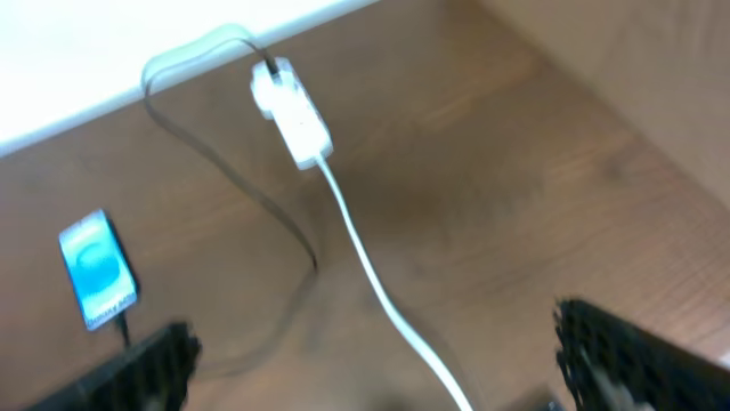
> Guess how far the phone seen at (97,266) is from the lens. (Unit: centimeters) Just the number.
52.0
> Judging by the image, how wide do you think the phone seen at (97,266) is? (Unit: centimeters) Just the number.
8.0
